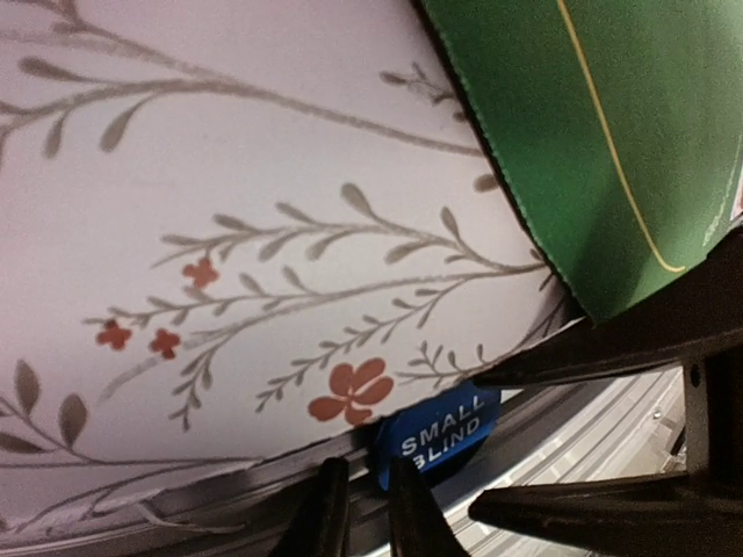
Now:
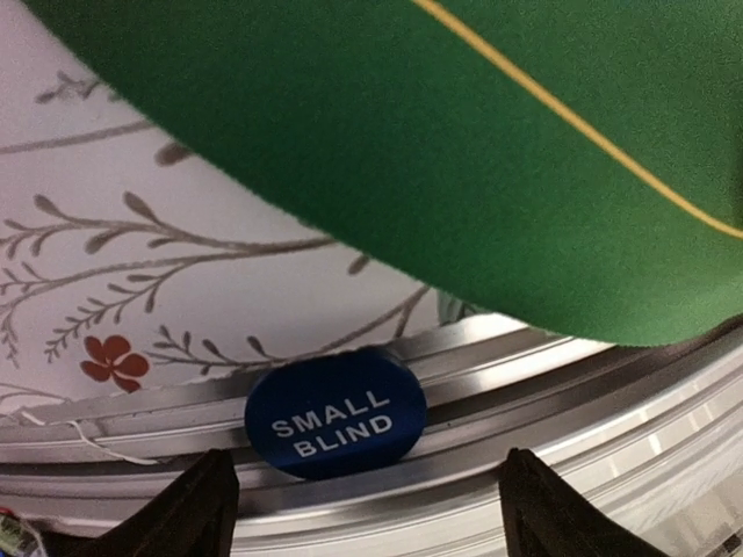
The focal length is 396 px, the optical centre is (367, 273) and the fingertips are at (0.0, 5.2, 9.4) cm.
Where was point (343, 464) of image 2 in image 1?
[441, 471]
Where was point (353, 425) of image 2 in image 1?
[456, 430]
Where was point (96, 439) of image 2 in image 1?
[179, 515]
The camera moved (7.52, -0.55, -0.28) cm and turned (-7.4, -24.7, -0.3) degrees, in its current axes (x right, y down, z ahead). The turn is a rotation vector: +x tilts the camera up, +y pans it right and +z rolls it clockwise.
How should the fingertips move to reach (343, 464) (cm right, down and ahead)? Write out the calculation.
Match in image 1: (441, 471)
Lens distortion: significant, but it mostly cancels in the depth
Without the rotation = (441, 471) rotated by (7.4, 24.7, 0.3) degrees = (634, 442)
Disparity in x = 634 − 343 = 291 px
Pixels from centre = 634 − 367 = 267 px
Depth = (focal length × move right − pixels from centre × move ahead) / disparity = (396 × 7.52 − 267 × (-0.28)) / 291 = (2977.92 − (-74.76)) / 291 = 3052.68 / 291 = 10.5 cm
Right of the camera ≈ -0.7 cm
Down from the camera ≈ 5.5 cm
From the fingertips = (right, down, depth) − fingertips = (-0.7, 5.5, 10.5) − (0.0, 5.2, 9.4) = (-0.7, 0.3, 1.1) cm
Between the fingers? maybe
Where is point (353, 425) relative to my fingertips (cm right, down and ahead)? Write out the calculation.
Match in image 1: (456, 430)
Lens distortion: small
Without the rotation = (456, 430) rotated by (7.4, 24.7, 0.3) degrees = (658, 401)
Disparity in x = 658 − 353 = 305 px
Pixels from centre = 658 − 367 = 291 px
Depth = (focal length × move right − pixels from centre × move ahead) / disparity = (396 × 7.52 − 291 × (-0.28)) / 305 = (2977.92 − (-81.48)) / 305 = 3059.4 / 305 = 10.0 cm
Right of the camera ≈ -0.4 cm
Down from the camera ≈ 4.0 cm
From the fingertips = (right, down, depth) − fingertips = (-0.4, 4.0, 10.0) − (0.0, 5.2, 9.4) = (-0.4, -1.2, 0.6) cm
Between the fingers? maybe
